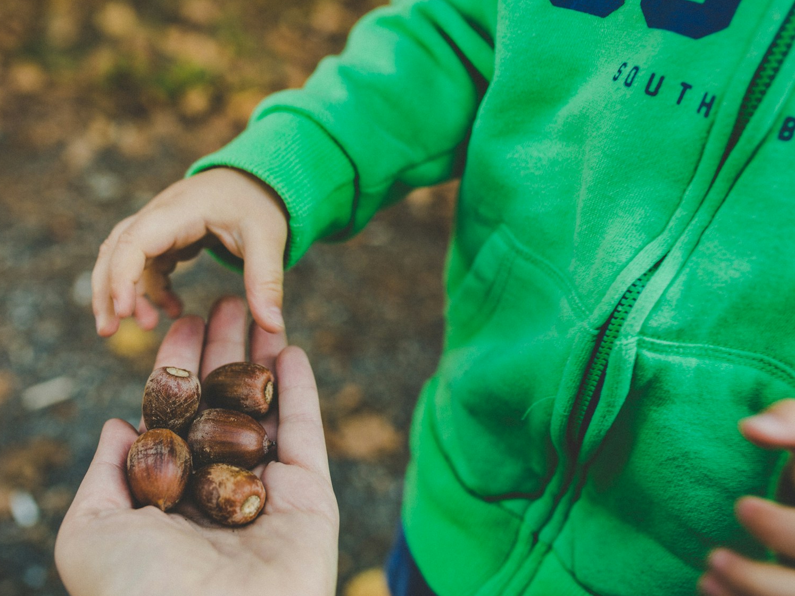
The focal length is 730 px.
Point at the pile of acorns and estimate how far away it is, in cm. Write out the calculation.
Position in the image: (205, 443)
Edge pixels: (170, 509), (229, 363)
Size in pixels = √((229 - 170)² + (509 - 363)²) = 157 px
Physical size ≈ 5.9 cm
Distance = focal length × physical size / size in pixels = 730 × 5.9 / 157 = 27.4 cm
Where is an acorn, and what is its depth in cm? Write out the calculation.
Position in the image: (158, 469)
Edge pixels: (156, 506), (161, 428)
Size in pixels = √((161 - 156)² + (506 - 428)²) = 78 px
Physical size ≈ 2.7 cm
Distance = focal length × physical size / size in pixels = 730 × 2.7 / 78 = 25.3 cm
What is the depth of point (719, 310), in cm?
20.4
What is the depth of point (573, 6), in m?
0.225
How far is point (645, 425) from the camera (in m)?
0.225
